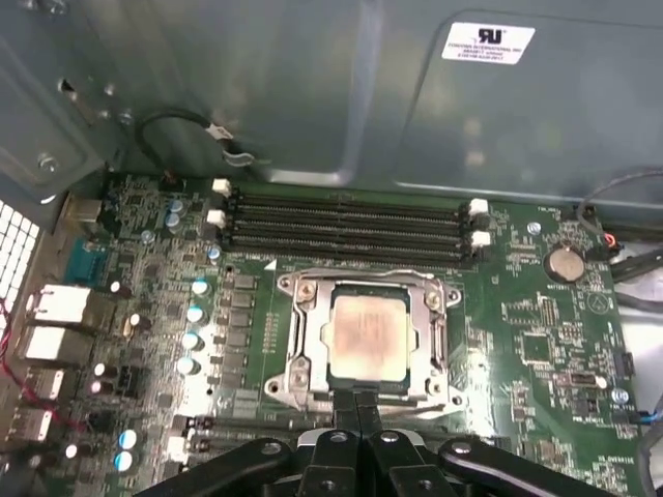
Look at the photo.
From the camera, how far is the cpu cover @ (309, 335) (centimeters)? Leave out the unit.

21.3

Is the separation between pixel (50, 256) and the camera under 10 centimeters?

No

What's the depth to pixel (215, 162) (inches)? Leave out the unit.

9.4

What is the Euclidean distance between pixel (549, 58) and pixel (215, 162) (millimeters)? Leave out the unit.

172

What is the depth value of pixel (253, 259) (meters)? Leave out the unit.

0.233

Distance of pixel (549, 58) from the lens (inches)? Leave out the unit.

6.2

